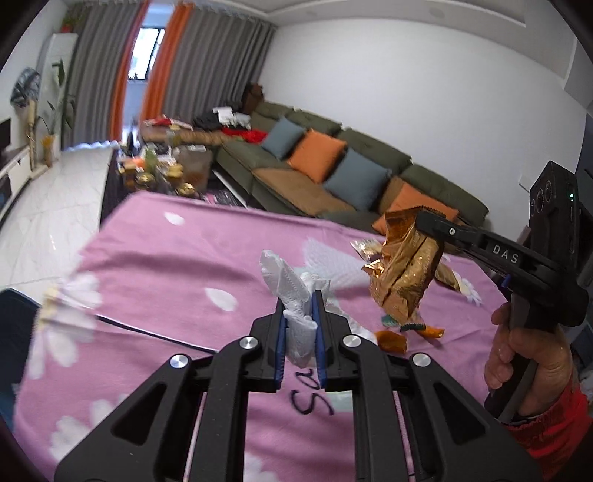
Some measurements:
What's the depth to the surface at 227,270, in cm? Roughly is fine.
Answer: 25 cm
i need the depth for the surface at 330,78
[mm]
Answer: 2161 mm
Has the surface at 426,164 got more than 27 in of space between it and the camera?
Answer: Yes
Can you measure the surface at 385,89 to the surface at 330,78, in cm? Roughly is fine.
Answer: 78 cm
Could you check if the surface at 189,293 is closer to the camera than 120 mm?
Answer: No
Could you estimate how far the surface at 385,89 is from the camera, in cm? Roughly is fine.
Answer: 172 cm
